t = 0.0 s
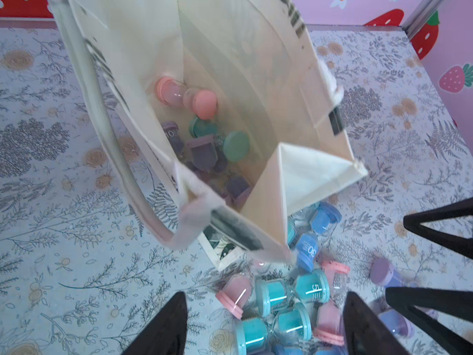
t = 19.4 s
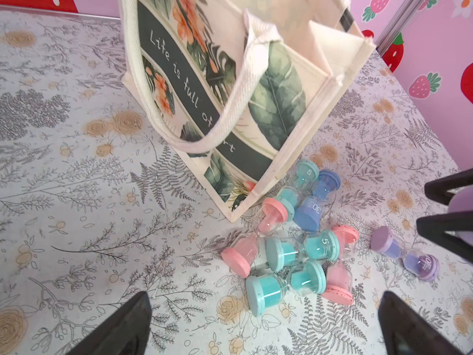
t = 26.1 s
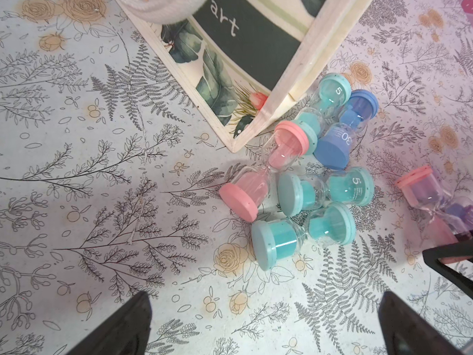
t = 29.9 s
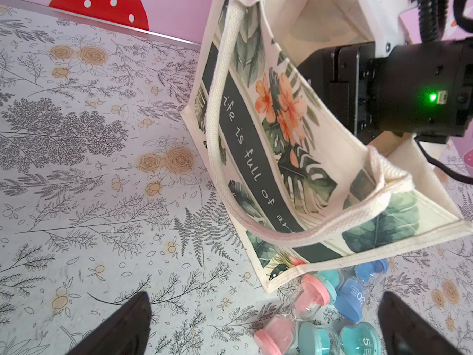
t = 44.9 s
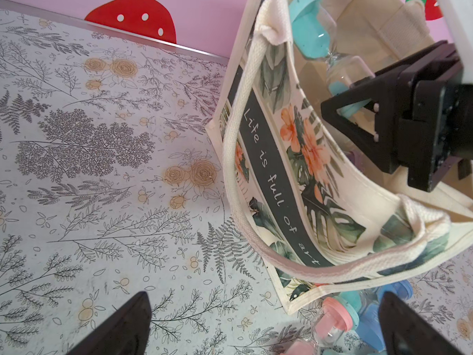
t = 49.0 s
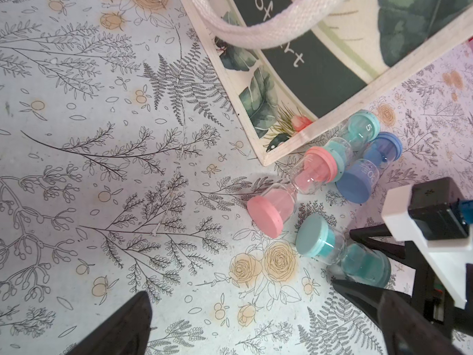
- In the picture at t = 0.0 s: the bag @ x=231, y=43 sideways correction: Left by 4.0 cm
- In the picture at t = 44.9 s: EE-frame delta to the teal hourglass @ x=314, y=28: Right by 4.3 cm / up by 9.8 cm / forward by 18.2 cm
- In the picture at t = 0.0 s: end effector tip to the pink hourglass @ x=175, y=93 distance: 36.3 cm
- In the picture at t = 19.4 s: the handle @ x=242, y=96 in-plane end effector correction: Left by 2.0 cm / up by 5.2 cm
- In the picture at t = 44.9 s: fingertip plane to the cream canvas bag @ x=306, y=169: 9.8 cm
